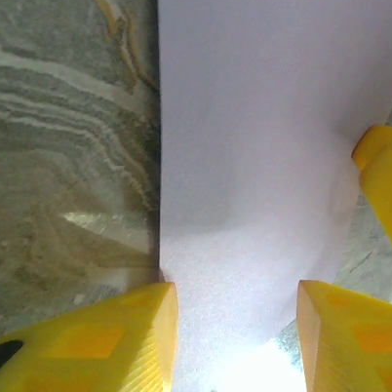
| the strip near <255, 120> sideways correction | Right by 0.005 metres |
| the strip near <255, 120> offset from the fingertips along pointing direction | 0.016 metres |
